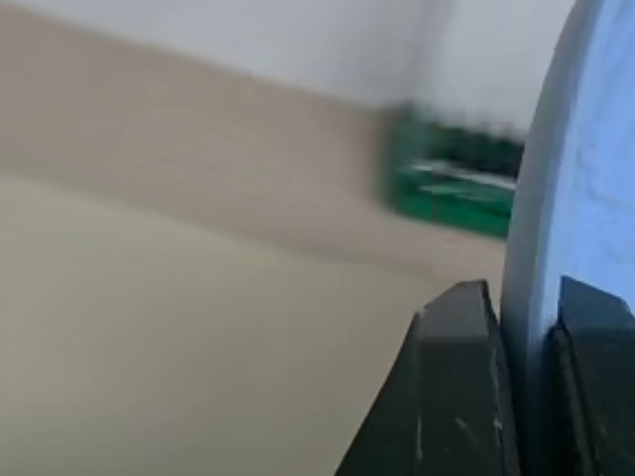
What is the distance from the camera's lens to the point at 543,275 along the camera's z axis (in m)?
0.08

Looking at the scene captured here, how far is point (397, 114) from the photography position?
0.59 m

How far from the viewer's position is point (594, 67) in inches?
3.43

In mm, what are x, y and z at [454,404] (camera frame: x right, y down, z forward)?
(11, 14, 72)

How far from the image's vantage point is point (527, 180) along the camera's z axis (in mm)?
89

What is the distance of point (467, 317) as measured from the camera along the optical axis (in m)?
0.08

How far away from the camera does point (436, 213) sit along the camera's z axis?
0.50 metres

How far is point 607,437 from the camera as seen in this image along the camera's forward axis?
0.07 metres

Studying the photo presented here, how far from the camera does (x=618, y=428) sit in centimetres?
6.8

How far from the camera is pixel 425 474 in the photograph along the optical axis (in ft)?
0.22

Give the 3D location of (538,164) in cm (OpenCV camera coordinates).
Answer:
(2.3, -0.7, 8.7)
